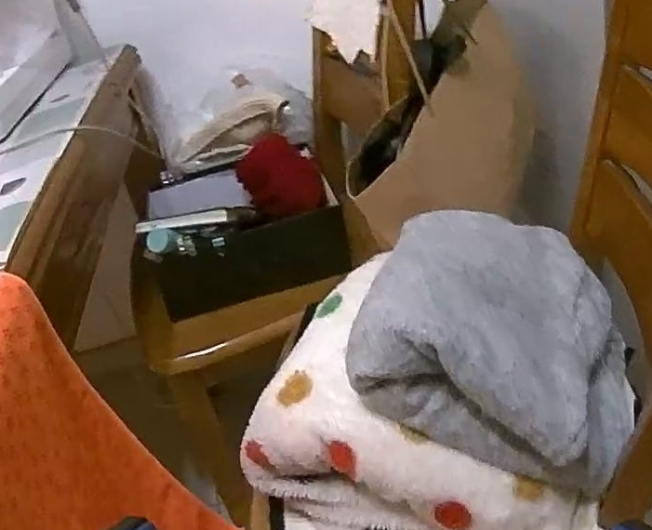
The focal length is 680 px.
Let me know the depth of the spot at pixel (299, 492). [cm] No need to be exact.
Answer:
66 centimetres
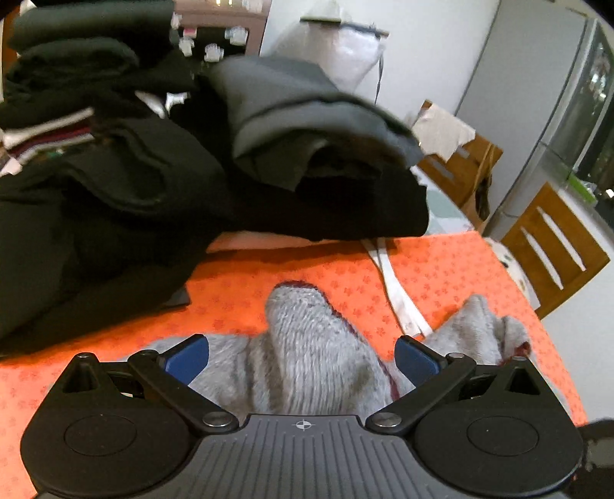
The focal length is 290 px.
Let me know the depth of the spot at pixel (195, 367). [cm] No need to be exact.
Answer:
11 centimetres
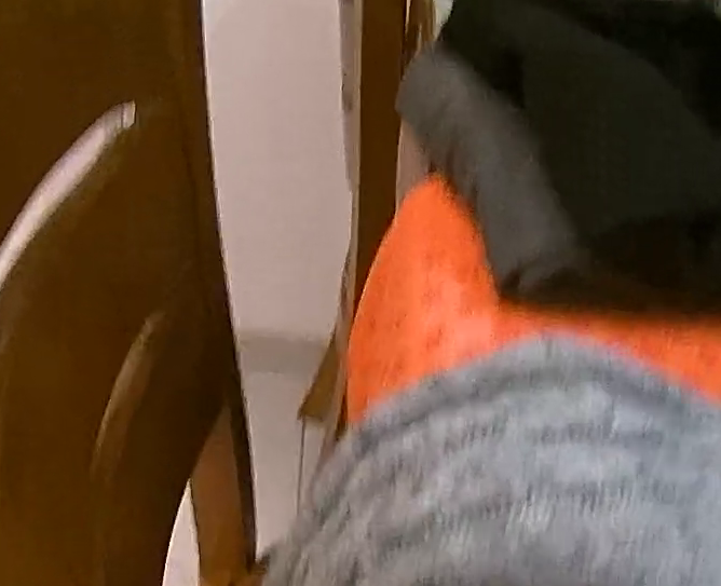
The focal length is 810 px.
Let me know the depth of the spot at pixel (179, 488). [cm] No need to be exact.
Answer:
46 centimetres
